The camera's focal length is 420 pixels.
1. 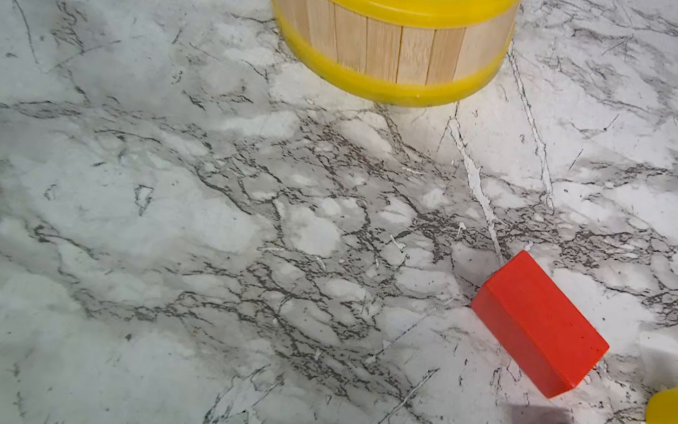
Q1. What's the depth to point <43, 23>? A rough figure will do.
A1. 30 cm.

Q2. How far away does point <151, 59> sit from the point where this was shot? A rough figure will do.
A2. 29 cm.

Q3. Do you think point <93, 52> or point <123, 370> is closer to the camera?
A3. Point <123, 370>.

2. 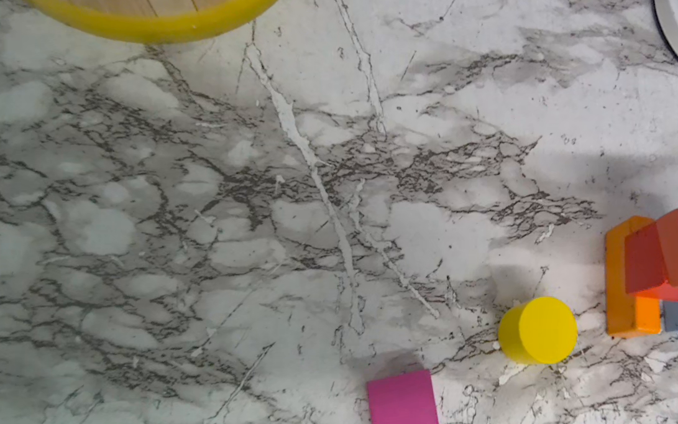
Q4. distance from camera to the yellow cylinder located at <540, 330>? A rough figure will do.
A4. 17 cm.

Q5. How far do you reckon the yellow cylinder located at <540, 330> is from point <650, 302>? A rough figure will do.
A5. 6 cm.

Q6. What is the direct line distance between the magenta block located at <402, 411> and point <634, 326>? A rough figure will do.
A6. 12 cm.

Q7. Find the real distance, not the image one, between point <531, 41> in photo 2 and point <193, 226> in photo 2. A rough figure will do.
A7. 22 cm.

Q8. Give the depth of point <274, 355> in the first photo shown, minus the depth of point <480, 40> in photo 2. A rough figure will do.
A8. -6 cm.

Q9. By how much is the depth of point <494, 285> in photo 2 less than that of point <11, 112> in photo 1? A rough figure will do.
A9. 6 cm.

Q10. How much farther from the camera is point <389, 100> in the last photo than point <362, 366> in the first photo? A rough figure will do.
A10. 5 cm.

